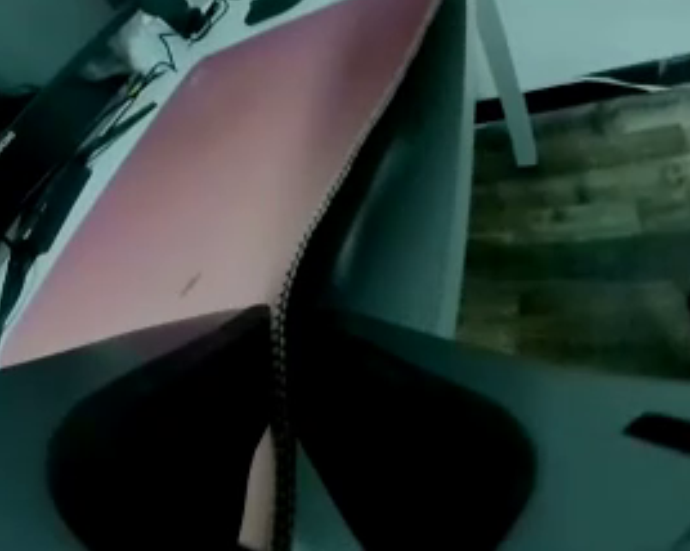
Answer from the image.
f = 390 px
distance from camera to the spot at pixel column 132, row 207 in cm?
Answer: 32.0 cm
Check whether the distance from the camera to the mat at column 212, row 168 is below 13 cm. True or false?
Answer: false
whether the spot at pixel column 549, row 9 is farther from the viewer than the spot at pixel column 217, row 3
True or false?
Answer: true
depth of the spot at pixel column 616, row 204
[cm]
Answer: 85.9 cm
